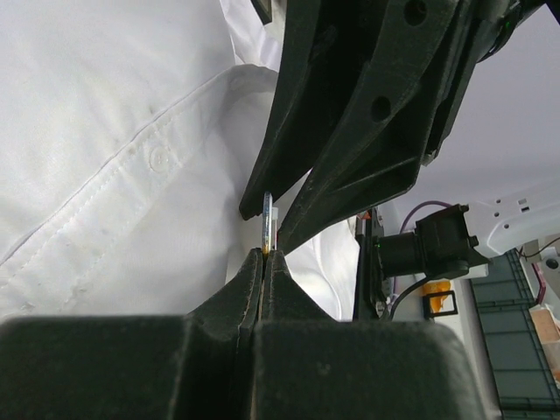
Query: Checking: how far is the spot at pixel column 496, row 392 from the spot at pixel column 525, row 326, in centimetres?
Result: 47.4 centimetres
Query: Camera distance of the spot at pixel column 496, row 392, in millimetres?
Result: 2025 millimetres
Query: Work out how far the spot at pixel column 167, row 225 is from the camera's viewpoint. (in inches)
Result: 5.9 inches
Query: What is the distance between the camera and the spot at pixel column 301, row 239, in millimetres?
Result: 170 millimetres
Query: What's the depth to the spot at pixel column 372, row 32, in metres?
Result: 0.143 metres
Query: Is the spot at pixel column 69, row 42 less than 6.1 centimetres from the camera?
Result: no
